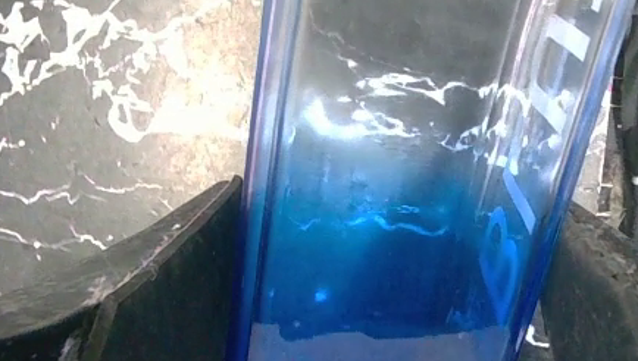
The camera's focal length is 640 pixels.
* **range point (509,125) to point (422,216) (centimetres):** 2
* **point (422,216) depth (from camera) (centimetres):** 12
* **depth to point (140,2) (centimetres):** 30
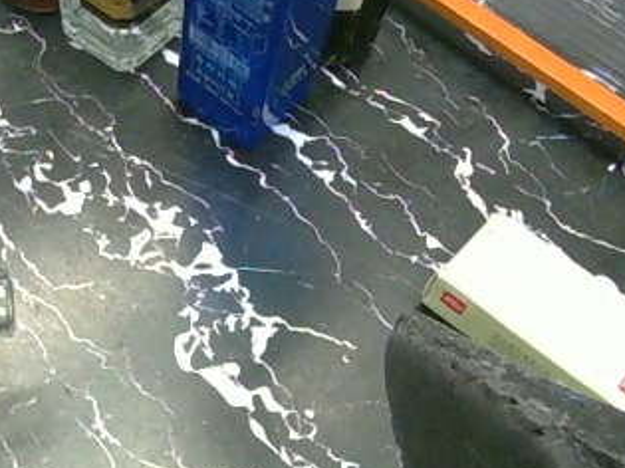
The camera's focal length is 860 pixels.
* **range point (584,191) to point (512,405) (centimetres):** 44
* **point (205,221) depth (from camera) (centimetres):** 47
* **depth to point (139,104) (centimetres):** 51
